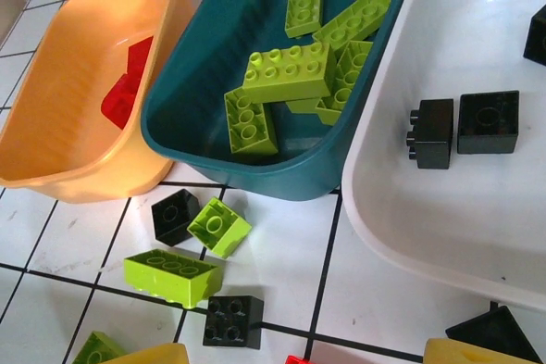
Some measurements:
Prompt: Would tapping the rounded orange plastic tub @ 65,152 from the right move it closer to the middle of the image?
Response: no

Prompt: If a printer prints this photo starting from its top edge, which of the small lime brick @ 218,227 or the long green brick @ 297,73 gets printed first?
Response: the long green brick

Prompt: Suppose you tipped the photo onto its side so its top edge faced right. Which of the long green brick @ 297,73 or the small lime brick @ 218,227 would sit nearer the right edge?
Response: the long green brick

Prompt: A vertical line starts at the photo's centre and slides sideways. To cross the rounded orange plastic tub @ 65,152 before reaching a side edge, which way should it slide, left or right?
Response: left

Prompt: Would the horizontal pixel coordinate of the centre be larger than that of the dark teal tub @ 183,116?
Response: yes

